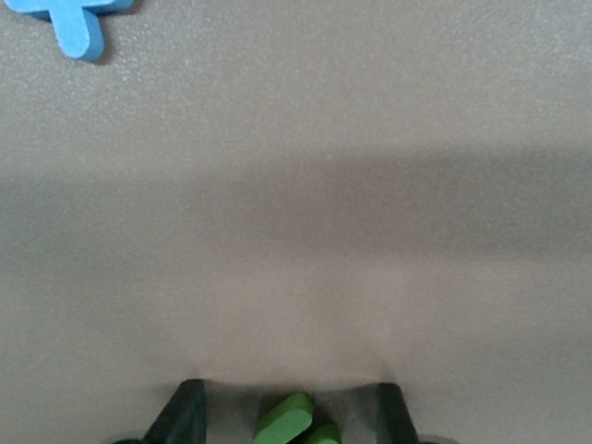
Prompt: How far does the camera sit from the surface at <570, 240>? Roughly is fine.
Response: 14 cm

Prompt: How far does the camera sit from the surface at <166, 185>? Roughly is fine.
Response: 14 cm

Prompt: How far does the camera sit from the surface at <381, 128>? Roughly is fine.
Response: 13 cm

